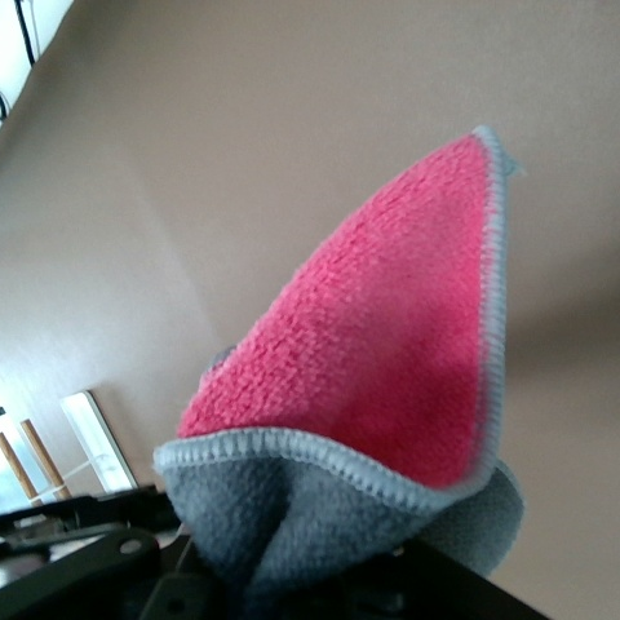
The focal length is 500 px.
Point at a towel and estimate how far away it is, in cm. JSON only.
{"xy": [388, 348], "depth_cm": 11.9}
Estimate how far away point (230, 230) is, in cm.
52.6
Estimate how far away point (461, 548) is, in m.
0.12
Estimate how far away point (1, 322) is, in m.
0.95
